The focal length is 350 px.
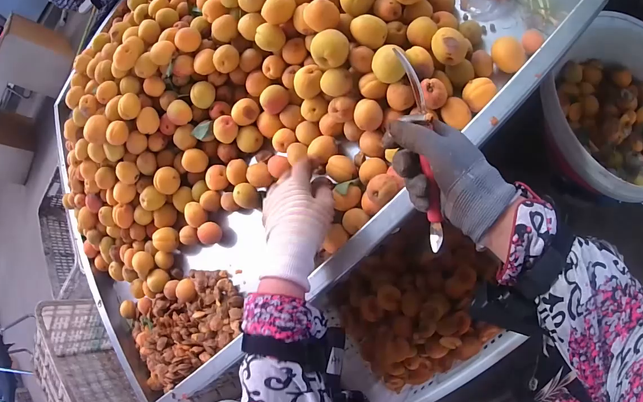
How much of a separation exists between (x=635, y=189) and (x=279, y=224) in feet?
1.640

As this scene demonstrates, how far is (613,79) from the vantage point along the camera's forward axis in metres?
0.470

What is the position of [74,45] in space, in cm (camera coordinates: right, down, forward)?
(-228.2, -141.9, 234.8)

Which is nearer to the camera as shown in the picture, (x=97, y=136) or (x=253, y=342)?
(x=253, y=342)

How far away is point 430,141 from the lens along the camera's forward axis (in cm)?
28.0

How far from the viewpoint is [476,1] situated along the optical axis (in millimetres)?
405

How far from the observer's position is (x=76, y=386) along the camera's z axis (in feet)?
2.477

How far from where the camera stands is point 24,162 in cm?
204.3

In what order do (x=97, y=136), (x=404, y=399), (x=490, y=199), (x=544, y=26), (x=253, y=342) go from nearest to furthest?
(x=490, y=199)
(x=253, y=342)
(x=544, y=26)
(x=97, y=136)
(x=404, y=399)

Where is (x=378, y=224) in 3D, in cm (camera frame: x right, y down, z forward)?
(6.5, 2.7, 39.2)

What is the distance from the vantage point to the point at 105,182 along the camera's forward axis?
55.6cm

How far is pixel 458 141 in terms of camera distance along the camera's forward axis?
0.282 metres

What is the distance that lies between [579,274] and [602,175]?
0.247 m

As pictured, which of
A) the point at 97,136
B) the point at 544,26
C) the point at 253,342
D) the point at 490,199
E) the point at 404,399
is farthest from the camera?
the point at 404,399

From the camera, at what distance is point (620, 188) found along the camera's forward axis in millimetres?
355

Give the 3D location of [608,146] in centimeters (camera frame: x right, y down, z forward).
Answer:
(51.2, -9.3, 45.5)

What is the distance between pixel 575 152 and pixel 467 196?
0.888 feet

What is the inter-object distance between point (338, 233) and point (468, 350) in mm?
335

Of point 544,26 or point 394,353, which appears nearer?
point 544,26

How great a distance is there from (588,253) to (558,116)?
0.836ft

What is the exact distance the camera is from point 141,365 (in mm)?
585

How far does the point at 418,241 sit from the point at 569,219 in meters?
0.408
